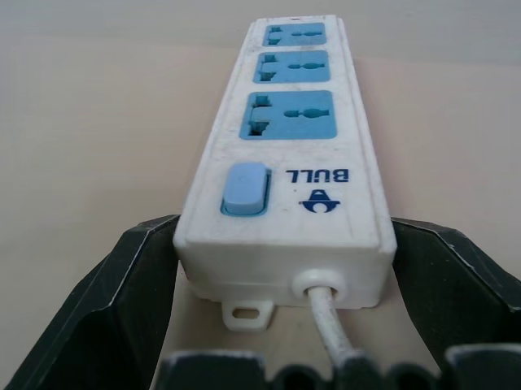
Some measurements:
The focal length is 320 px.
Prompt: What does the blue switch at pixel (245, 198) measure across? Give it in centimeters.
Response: About 1.1 cm.

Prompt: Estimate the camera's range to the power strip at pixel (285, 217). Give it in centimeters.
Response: 8.4 cm, roughly.

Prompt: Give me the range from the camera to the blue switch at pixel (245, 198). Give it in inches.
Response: Somewhere near 3.3 in.

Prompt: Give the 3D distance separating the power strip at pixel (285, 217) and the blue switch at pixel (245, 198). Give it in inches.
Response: I'd say 0.5 in.

